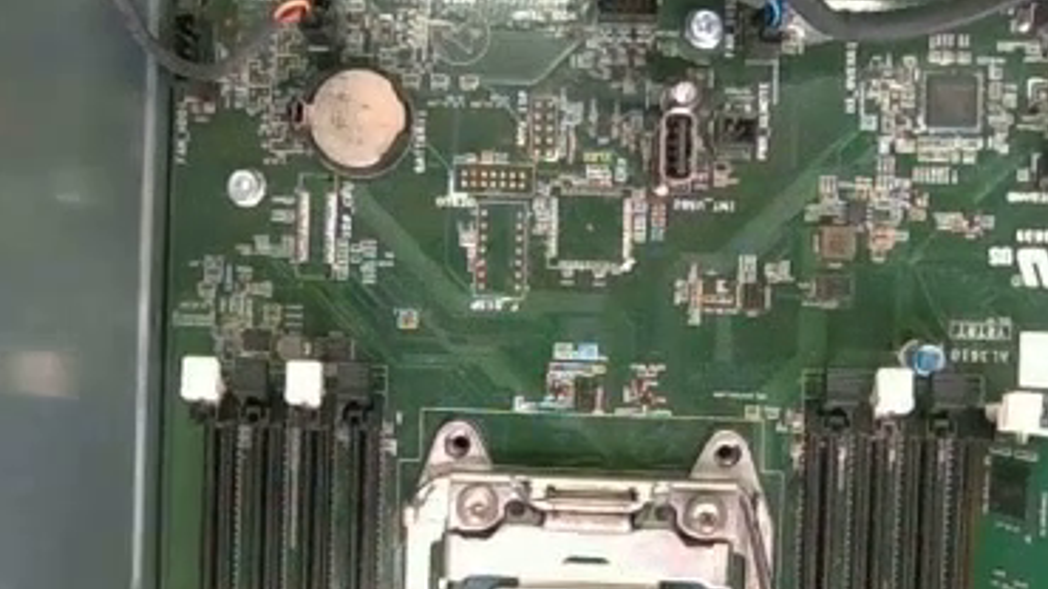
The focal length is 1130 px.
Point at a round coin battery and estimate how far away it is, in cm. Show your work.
Pixel: (363, 114)
Edge pixels: (320, 153), (390, 83)
Span in the image = √((390 - 320)² + (153 - 83)²) = 99 px
Real span ≈ 2.0 cm
Distance from the camera = focal length · real span / span in the image = 1130 · 2.0 / 99 = 22.8 cm
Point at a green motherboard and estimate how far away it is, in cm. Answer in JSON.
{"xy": [565, 236], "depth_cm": 23.4}
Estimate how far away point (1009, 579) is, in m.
0.21
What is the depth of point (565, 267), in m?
0.23
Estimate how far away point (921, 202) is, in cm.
23.2
